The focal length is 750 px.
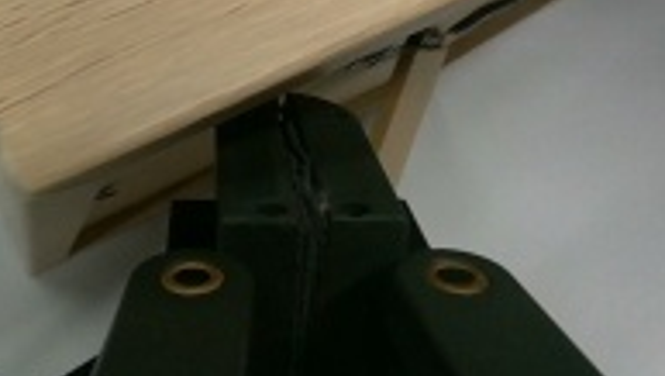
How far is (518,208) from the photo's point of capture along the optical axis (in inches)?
7.86

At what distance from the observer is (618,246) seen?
0.653 ft

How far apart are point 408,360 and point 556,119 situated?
16.2cm

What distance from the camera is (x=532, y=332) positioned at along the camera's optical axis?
0.07 metres

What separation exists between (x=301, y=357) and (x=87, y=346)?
10.1 cm

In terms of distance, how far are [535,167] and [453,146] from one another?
0.02m

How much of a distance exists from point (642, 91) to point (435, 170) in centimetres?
6.9

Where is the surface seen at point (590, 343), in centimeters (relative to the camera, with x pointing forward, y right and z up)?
(18.5, 5.8, -3.5)

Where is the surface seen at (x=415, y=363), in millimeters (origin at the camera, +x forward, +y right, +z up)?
(67, 7, -15)

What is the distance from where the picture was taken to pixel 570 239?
0.20 metres

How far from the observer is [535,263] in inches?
7.58

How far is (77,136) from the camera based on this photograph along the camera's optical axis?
3.10 inches

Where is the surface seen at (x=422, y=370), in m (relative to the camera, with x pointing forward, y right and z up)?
(0.066, 0.007, -0.015)

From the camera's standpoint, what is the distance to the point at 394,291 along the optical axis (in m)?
0.07

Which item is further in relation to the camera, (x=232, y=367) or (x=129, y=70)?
(x=129, y=70)

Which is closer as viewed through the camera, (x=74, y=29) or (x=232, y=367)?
(x=232, y=367)

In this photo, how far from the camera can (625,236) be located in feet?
0.66

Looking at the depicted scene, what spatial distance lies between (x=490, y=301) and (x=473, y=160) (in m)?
0.14

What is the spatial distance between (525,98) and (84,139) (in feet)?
0.53

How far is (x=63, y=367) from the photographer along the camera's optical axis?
0.526 ft
